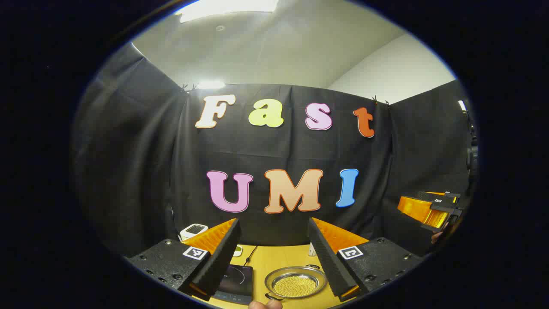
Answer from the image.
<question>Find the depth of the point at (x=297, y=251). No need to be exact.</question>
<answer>703 mm</answer>
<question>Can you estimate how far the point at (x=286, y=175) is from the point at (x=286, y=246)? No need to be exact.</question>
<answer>595 mm</answer>
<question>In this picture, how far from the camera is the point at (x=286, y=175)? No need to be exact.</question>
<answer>790 mm</answer>
